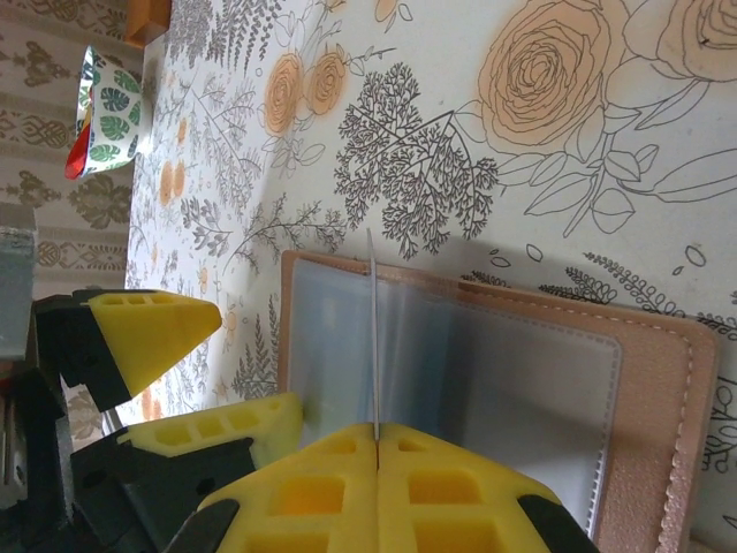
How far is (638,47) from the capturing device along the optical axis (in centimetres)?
9.6

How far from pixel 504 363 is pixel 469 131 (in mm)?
67

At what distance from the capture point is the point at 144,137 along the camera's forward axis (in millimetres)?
438

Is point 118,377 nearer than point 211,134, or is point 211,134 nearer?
point 118,377

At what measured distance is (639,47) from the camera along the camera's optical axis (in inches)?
3.76

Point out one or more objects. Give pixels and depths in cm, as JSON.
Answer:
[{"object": "card holder", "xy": [652, 379], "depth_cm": 8.9}]

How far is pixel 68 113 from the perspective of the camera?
0.52 m

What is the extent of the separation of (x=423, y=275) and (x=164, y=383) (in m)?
0.32

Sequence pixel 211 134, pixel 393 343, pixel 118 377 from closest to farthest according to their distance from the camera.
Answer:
pixel 393 343
pixel 118 377
pixel 211 134

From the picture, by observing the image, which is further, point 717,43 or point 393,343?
point 393,343

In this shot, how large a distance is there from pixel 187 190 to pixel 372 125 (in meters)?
0.23

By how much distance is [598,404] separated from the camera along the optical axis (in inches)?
3.83

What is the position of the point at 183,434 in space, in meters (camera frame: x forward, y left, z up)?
(0.143, 0.060, -0.051)

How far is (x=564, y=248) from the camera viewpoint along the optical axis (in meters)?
0.11

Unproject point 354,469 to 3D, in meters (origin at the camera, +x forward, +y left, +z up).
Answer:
(0.072, 0.003, -0.031)

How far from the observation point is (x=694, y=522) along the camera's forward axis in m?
0.08

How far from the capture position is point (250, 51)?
0.26 meters
